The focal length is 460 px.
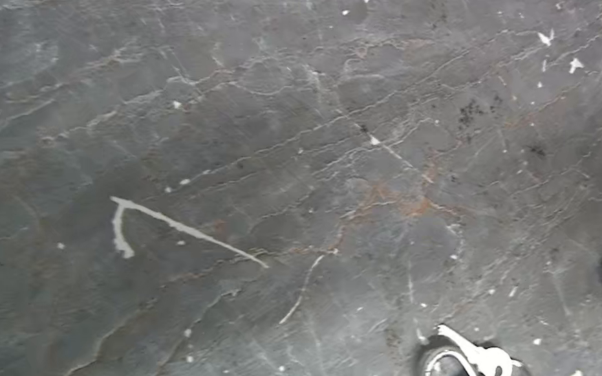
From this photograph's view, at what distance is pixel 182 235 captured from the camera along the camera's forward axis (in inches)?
8.65

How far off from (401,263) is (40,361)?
14.7 cm

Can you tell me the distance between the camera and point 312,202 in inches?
8.87

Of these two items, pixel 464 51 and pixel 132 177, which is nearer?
pixel 132 177

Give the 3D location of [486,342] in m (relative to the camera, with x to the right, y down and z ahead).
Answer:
(0.092, 0.071, 0.216)

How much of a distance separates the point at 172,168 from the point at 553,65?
21.6 cm

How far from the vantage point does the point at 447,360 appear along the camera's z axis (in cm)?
21.3

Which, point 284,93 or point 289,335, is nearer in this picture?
point 289,335

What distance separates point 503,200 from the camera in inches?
9.09

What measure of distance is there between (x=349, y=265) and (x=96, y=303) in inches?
4.06

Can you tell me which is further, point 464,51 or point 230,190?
point 464,51

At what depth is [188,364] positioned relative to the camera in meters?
0.209

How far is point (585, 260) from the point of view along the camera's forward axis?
8.91 inches

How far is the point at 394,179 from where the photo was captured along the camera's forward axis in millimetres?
230

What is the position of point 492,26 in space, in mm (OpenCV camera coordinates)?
(113, -90, 252)

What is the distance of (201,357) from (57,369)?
0.051m

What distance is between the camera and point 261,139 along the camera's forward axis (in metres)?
0.230

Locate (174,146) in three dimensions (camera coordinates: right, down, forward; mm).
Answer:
(-53, -18, 227)

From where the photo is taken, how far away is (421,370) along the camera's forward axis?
212mm

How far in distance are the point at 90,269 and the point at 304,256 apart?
0.085 m

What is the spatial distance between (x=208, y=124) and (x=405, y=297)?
0.393 feet
